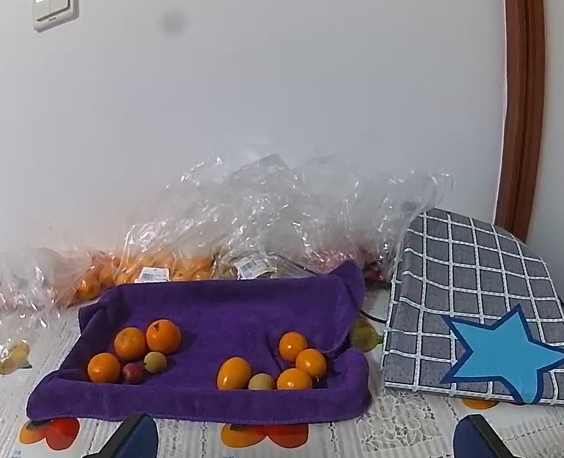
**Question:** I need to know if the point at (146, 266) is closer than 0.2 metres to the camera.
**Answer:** no

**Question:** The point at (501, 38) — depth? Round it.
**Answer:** roughly 55 centimetres

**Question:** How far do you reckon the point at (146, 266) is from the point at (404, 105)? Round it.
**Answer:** roughly 51 centimetres

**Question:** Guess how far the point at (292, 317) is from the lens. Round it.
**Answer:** roughly 47 centimetres

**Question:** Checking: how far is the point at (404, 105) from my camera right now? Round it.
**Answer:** roughly 61 centimetres

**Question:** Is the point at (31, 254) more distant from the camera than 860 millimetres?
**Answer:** no

